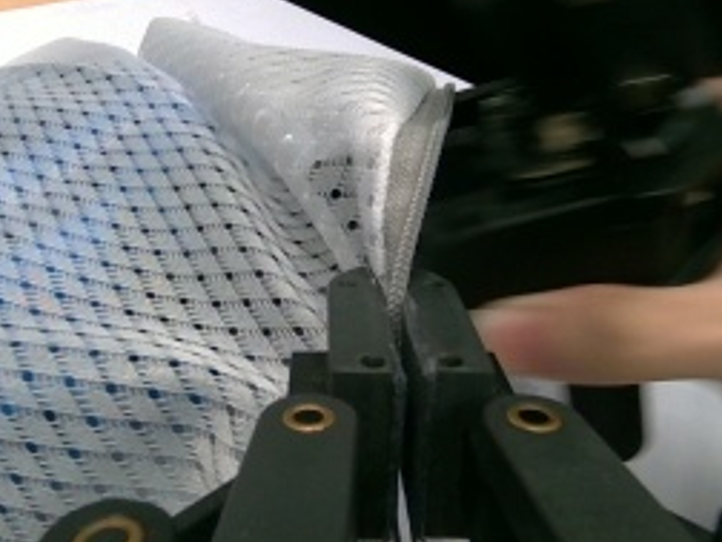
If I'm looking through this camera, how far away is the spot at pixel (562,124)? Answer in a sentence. Measured from the camera, the spot at pixel (562,124) is 13.2 cm away.
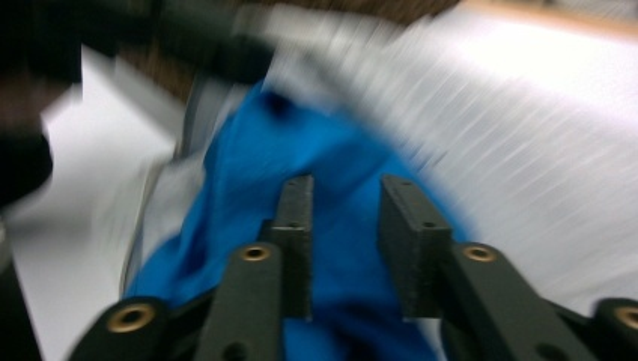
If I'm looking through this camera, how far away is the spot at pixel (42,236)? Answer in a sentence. Measured from the camera, the spot at pixel (42,236) is 21.4 cm away.
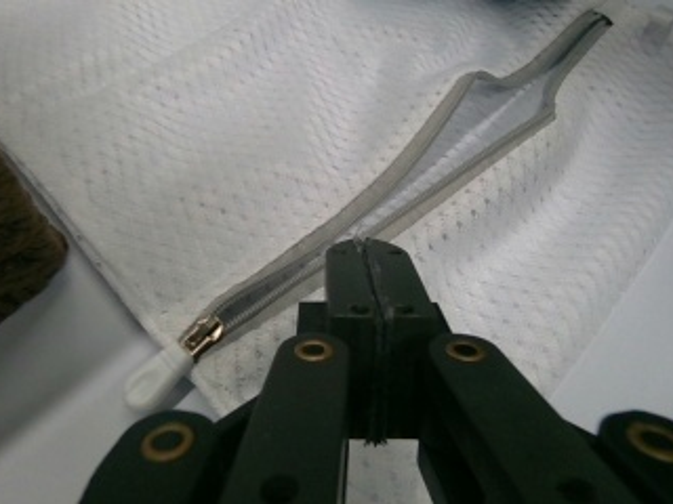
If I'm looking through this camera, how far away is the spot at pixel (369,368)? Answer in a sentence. Measured from the camera, the spot at pixel (369,368) is 8.1 cm away.
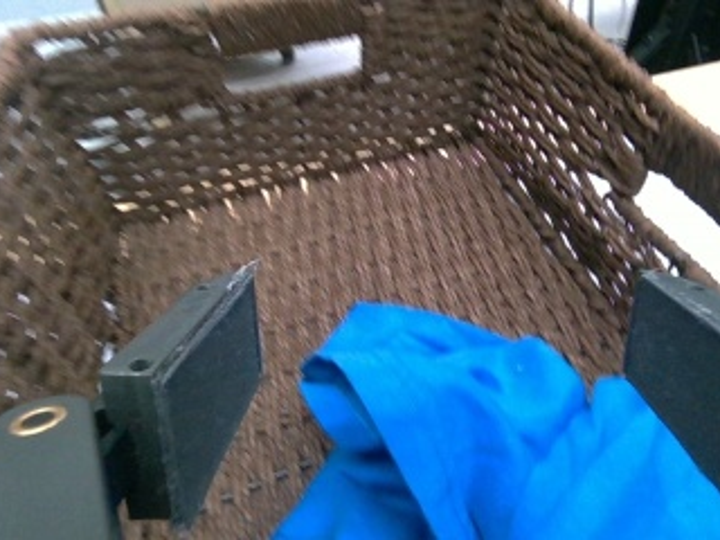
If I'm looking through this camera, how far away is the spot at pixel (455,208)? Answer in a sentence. Measured from the camera, the spot at pixel (455,208) is 30.6 cm away.
